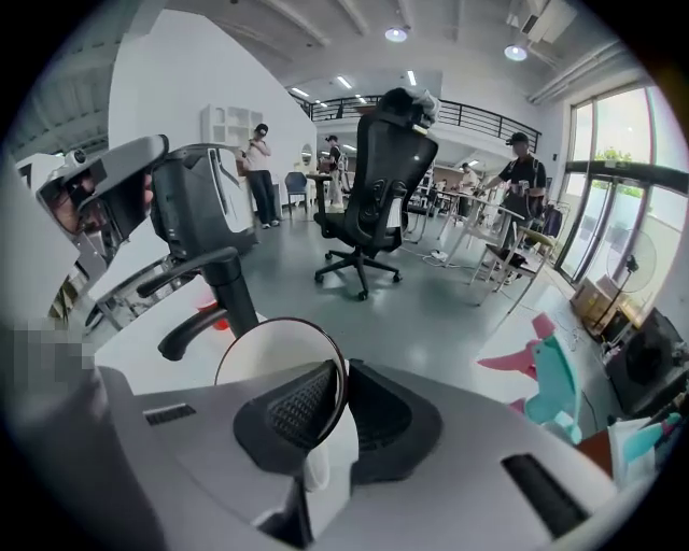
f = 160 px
i need the depth for the surface at (x=287, y=280)
(in centimetres) No need to be exact. Say it as you would aloud. -> one hundred twenty centimetres
i need the depth for the surface at (x=438, y=273)
(in centimetres) No need to be exact. Say it as you would aloud. -> one hundred forty-seven centimetres
i need the depth for the surface at (x=417, y=267)
(in centimetres) No need to be exact. Say it as you would aloud. -> one hundred fifty-four centimetres
i need the depth for the surface at (x=353, y=234)
(in centimetres) No need to be exact. Say it as you would aloud. -> eighty-five centimetres
i need the depth for the surface at (x=426, y=309)
(in centimetres) No need to be exact. Say it as you would aloud. -> one hundred six centimetres
i need the depth for the surface at (x=259, y=195)
(in centimetres) No need to be exact. Say it as you would aloud. -> one hundred ninety-eight centimetres
What's the distance between the surface at (x=470, y=163) and the surface at (x=438, y=273)? (in centimetres) No need to be exact. Say it as you would aloud. -> five hundred thirty-six centimetres
distance the surface at (x=426, y=309) and the surface at (x=287, y=280)
(in centimetres) No need to be exact. Say it as you would aloud. -> one hundred four centimetres
